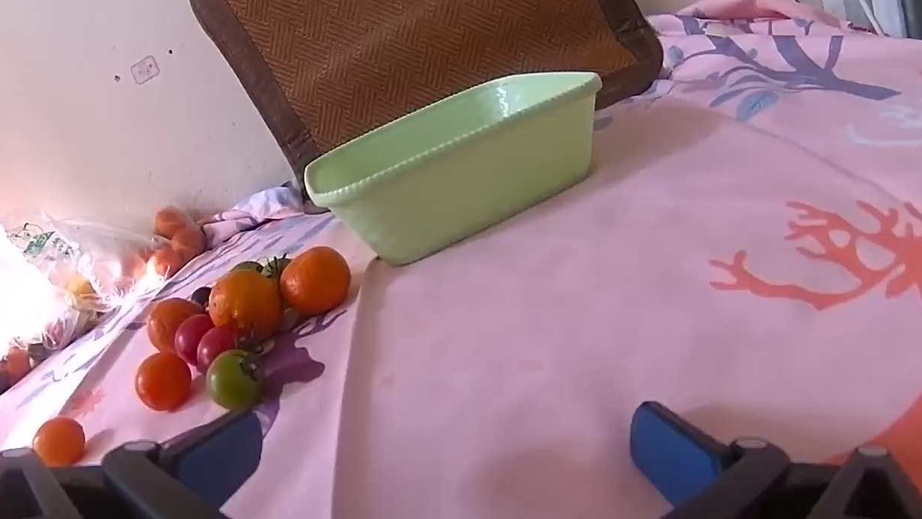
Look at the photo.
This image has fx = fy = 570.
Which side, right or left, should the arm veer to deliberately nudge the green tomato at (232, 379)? left
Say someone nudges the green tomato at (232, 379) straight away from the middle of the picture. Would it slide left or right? left
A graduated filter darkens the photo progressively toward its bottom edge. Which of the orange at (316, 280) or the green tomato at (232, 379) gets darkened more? the green tomato
